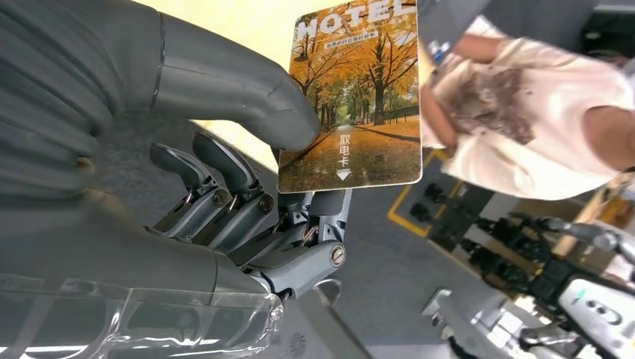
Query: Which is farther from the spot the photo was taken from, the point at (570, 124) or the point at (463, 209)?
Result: the point at (463, 209)
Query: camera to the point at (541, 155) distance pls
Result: 86.1 centimetres
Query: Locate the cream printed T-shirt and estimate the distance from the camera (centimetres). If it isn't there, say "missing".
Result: (539, 112), 85.7 centimetres
